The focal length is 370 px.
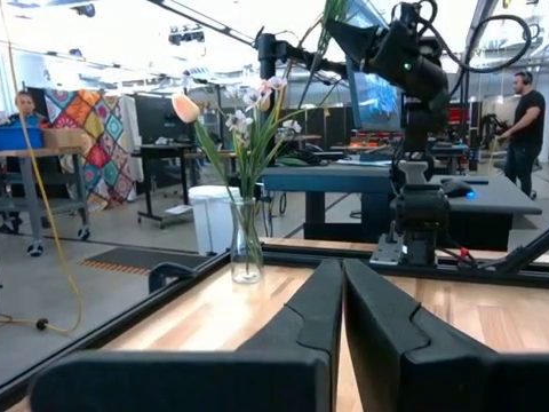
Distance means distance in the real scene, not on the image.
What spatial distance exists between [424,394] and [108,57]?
607.6 cm

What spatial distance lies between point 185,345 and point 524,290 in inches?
19.78

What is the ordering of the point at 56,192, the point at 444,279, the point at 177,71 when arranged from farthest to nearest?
the point at 177,71 > the point at 56,192 > the point at 444,279

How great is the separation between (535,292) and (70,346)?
2.115ft

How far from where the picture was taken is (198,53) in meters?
4.982

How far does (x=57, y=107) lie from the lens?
4983 mm

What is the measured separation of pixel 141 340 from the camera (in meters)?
0.473

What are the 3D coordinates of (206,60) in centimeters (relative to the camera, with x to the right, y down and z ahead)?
(-88.3, -192.3, 499.6)

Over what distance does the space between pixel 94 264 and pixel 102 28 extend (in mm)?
3528

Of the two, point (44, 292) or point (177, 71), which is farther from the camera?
point (177, 71)

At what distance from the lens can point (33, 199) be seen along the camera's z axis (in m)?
3.647

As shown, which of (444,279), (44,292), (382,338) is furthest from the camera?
(44,292)

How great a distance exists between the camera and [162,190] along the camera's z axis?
5.379 m

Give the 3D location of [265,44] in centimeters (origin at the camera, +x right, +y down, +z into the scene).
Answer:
(-2.2, -46.5, 107.3)

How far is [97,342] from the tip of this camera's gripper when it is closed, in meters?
0.449

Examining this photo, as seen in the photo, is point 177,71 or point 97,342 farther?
point 177,71

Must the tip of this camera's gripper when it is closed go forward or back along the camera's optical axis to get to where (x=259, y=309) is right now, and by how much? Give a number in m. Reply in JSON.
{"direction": "forward", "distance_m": 0.429}

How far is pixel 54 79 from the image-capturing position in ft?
17.172

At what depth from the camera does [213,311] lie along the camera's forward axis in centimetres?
53.6

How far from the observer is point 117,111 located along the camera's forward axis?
5558 mm

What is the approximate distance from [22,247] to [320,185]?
12.379 ft

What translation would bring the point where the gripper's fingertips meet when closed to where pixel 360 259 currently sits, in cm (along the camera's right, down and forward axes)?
(14.1, 7.9, 57.0)

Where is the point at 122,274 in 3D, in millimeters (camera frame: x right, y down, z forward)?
(-1180, 536, 3016)

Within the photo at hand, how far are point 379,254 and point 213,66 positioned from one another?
483.0 cm

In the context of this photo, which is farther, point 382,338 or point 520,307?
point 520,307

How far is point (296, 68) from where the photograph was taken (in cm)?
116.8

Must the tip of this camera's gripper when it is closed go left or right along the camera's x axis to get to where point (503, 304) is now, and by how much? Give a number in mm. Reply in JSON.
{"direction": "right", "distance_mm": 309}
